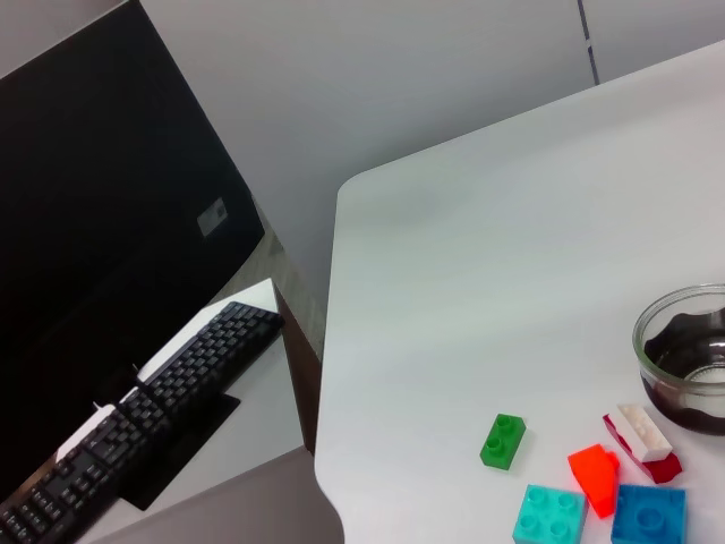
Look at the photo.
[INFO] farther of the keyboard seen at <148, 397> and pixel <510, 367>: The keyboard seen at <148, 397>.
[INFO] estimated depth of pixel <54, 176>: 71 cm.
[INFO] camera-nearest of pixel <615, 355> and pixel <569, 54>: Pixel <615, 355>.
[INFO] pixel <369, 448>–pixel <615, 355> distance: 17 cm.
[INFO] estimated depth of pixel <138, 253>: 80 cm.
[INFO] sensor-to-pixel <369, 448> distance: 45 cm.
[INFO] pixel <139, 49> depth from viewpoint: 77 cm.
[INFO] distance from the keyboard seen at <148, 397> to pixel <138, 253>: 18 cm.
